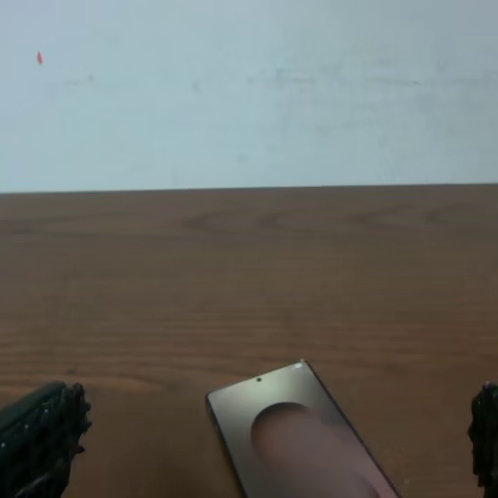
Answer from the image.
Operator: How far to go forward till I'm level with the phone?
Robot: 4.3 inches.
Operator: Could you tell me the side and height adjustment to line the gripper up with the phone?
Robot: Slide 0.5 inches right and 5.9 inches down.
